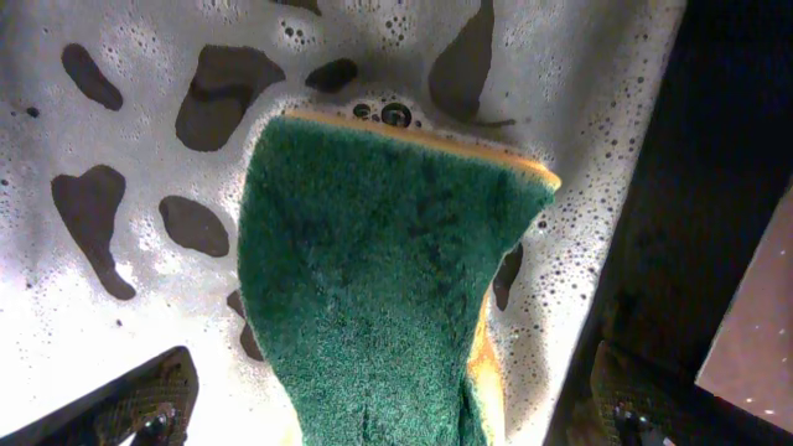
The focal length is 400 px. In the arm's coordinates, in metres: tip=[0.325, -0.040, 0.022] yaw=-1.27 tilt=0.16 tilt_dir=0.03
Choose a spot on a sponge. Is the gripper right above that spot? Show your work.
Sponge: pixel (373, 273)
Where the gripper would land: (393, 366)
Gap right in the picture ≈ -0.005 m
Gap up in the picture ≈ 0.025 m
Picture right, in the arm's axes = (cos(yaw), sin(yaw)) = (cos(-1.27), sin(-1.27)) = (0.296, -0.955)
Picture up, in the arm's axes = (-sin(yaw), cos(yaw)) = (0.955, 0.296)
Move = gap right × picture right + gap up × picture up = -0.005 × (0.296, -0.955) + 0.025 × (0.955, 0.296) = (0.022, 0.012) m
Goal = tip + move = (0.325, -0.040) + (0.022, 0.012) = (0.347, -0.028) m
Distance to move = √(0.022² + 0.012²) = 0.025 m
Lined up (within 0.02 m)? 0.025 ≥ 0.02, so no
